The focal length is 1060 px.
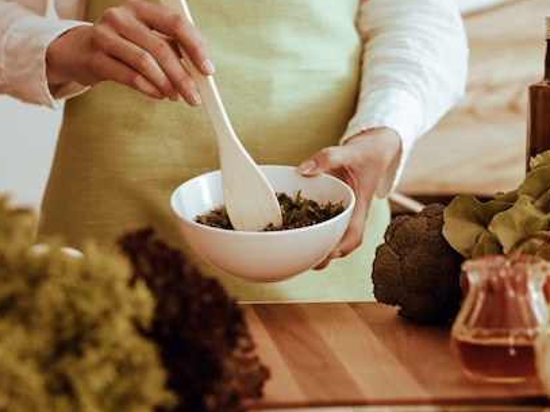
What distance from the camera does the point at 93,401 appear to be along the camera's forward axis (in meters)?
0.66

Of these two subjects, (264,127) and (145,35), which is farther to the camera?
(264,127)

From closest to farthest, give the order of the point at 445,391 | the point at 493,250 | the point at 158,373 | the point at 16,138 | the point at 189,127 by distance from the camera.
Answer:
1. the point at 158,373
2. the point at 445,391
3. the point at 493,250
4. the point at 189,127
5. the point at 16,138

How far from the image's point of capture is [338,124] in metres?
1.49

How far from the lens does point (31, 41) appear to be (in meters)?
1.38

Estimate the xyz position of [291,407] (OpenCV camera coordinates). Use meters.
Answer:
(0.01, 0.16, 0.83)

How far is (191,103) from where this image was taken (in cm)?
115

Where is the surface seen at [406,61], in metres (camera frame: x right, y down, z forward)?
(0.18, -0.20, 1.46)

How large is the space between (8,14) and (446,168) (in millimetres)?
1274

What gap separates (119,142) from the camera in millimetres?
1434

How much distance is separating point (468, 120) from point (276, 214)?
143cm

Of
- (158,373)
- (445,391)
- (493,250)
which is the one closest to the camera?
(158,373)

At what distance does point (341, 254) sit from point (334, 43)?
40 centimetres

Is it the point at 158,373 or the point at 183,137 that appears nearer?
the point at 158,373

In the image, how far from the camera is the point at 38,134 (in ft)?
7.77

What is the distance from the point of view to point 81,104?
1.46 m

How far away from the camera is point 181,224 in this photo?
1.05 m

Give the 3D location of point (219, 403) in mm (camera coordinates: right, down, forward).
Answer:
(-40, 142, 764)

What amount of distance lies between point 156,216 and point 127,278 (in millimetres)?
706

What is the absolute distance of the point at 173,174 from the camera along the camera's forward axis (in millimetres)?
1428

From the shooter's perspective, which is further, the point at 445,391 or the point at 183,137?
the point at 183,137

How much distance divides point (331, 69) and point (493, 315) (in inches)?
27.7

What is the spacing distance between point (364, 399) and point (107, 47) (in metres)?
0.56
